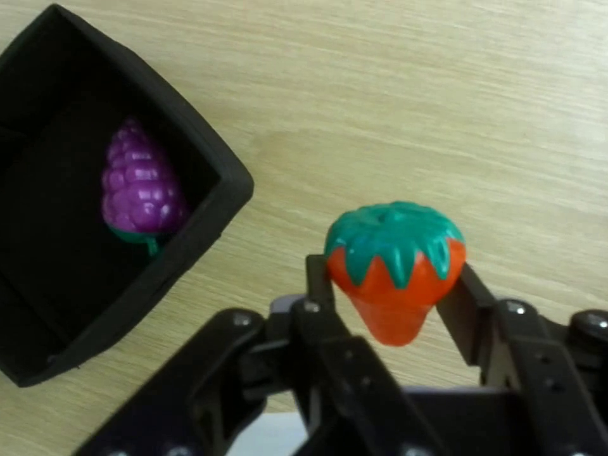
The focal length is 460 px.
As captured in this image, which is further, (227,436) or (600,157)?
(600,157)

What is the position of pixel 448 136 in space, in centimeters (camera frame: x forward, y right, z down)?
(27.9, 8.7, -5.5)

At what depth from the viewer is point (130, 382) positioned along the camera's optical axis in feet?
1.01

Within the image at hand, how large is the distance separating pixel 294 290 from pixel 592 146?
195 millimetres

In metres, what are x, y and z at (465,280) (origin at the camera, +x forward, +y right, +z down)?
(0.146, 0.051, 0.017)

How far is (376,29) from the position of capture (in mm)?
282

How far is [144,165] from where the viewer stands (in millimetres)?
261

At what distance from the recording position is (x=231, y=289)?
297 millimetres

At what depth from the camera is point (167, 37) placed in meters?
0.30

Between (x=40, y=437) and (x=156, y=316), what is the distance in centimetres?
11.9

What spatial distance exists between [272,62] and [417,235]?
18.8 centimetres

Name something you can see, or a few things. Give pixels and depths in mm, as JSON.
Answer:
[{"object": "black box", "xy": [170, 114], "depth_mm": 240}, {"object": "strawberry", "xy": [396, 294], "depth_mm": 141}, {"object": "wooden table", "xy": [437, 94], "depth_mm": 279}, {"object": "grape", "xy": [142, 180], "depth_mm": 258}]

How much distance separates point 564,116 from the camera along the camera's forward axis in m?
0.27

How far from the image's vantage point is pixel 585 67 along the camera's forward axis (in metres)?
0.27

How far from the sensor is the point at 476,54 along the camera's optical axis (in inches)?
10.86

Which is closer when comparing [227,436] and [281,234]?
[227,436]

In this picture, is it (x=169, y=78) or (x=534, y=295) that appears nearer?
(x=534, y=295)

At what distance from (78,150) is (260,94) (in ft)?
0.41
